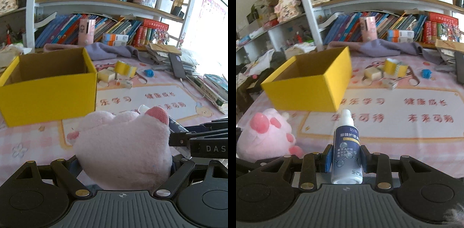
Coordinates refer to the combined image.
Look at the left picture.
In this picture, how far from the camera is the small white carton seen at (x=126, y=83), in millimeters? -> The depth is 468 mm.
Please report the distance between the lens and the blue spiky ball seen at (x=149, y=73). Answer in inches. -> The camera is 22.2 in from the blue spiky ball seen at (x=149, y=73).
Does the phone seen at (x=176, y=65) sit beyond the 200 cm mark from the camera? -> no
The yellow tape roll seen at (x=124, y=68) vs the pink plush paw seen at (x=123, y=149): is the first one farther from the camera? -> yes
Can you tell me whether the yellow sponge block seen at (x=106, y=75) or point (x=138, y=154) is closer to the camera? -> Point (x=138, y=154) is closer.
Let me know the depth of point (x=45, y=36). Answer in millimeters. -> I'd say 610 mm.
